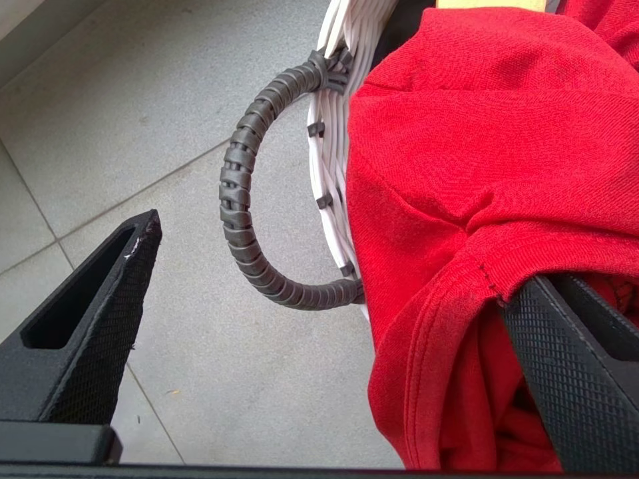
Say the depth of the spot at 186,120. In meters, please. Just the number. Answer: 0.627
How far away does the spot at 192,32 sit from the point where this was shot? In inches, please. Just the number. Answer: 23.3
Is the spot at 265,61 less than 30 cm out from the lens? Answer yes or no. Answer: no
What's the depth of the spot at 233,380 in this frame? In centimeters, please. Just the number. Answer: 72.7
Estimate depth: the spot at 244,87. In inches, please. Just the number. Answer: 23.7
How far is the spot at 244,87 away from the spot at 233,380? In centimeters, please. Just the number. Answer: 47.2
